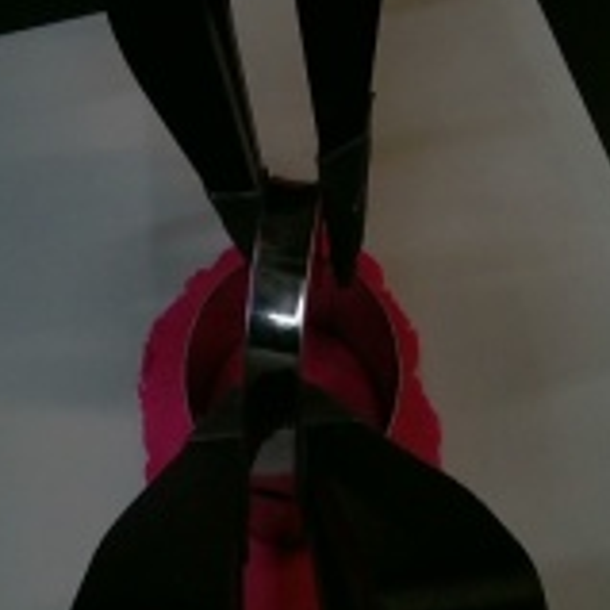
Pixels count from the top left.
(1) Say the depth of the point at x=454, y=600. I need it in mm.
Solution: roughly 73 mm
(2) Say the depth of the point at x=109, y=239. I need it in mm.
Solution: roughly 190 mm
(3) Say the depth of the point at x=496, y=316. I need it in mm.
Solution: roughly 183 mm
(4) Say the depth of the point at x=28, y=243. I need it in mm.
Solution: roughly 189 mm
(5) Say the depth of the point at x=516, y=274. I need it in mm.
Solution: roughly 189 mm
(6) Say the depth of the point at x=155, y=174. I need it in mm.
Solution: roughly 201 mm
